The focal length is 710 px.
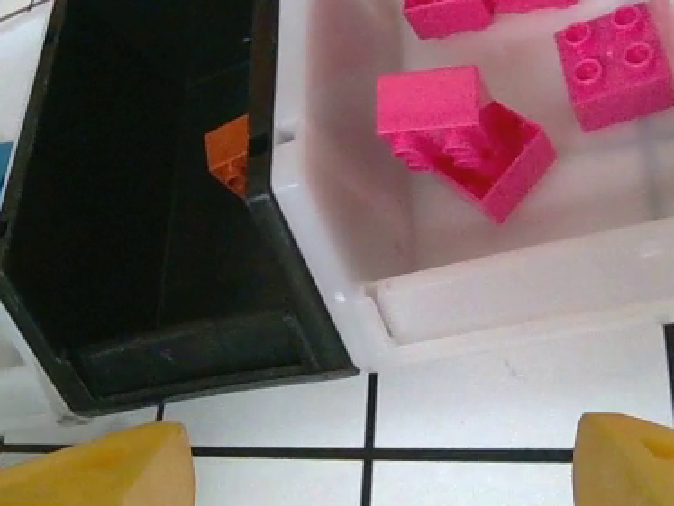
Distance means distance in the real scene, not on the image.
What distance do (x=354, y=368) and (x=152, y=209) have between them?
143mm

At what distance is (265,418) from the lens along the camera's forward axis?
0.27m

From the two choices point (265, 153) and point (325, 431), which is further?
point (325, 431)

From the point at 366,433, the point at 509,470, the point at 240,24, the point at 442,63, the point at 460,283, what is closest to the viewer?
the point at 460,283

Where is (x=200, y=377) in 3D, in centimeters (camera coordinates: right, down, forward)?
(-4.6, 4.2, 25.0)

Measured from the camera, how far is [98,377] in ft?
0.87

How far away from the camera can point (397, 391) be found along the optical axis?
25.0 centimetres

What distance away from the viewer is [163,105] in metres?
0.34

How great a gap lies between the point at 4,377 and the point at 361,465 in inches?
5.87

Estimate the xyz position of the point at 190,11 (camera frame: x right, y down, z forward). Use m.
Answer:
(-0.065, -0.108, 0.312)

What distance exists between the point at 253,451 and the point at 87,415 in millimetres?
64

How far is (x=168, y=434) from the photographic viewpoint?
0.286 feet

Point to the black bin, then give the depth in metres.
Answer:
[202, 357], 0.246 metres

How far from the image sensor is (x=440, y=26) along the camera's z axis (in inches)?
10.81

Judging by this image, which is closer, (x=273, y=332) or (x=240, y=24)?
(x=273, y=332)

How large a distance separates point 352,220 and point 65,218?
0.418 feet

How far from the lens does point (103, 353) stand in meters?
0.26

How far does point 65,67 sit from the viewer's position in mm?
293
